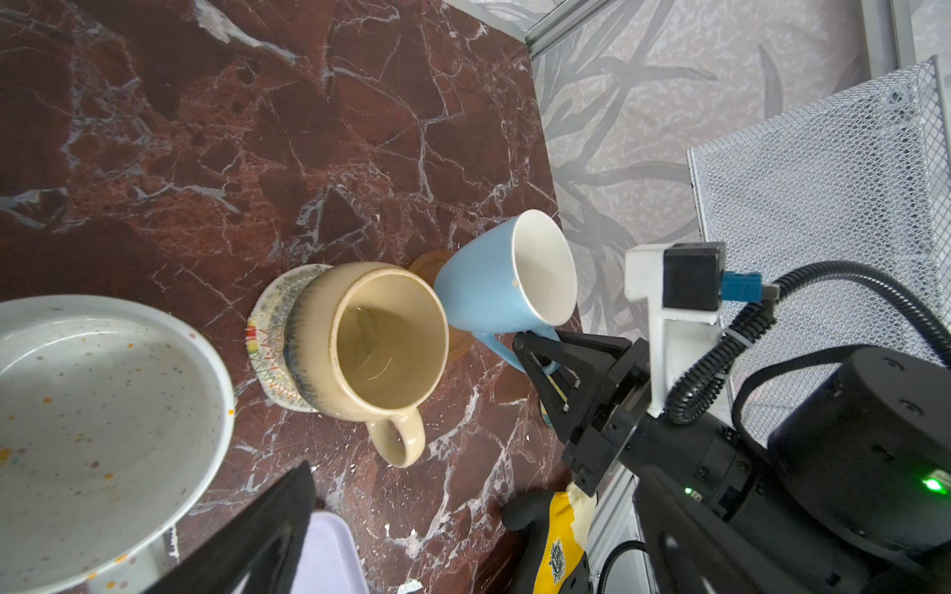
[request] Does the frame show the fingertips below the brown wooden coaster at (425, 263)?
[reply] yes
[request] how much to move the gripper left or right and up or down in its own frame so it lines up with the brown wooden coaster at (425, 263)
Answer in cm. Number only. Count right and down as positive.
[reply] [-4.5, 3.6]
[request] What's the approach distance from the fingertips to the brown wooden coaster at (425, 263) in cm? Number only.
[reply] 25.4
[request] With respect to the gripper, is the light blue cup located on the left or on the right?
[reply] right
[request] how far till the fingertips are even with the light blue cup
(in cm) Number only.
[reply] 15.4
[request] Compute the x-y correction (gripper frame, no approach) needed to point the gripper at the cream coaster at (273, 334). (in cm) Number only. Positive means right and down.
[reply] [-14.2, 4.3]
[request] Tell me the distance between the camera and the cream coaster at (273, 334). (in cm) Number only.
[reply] 24.0
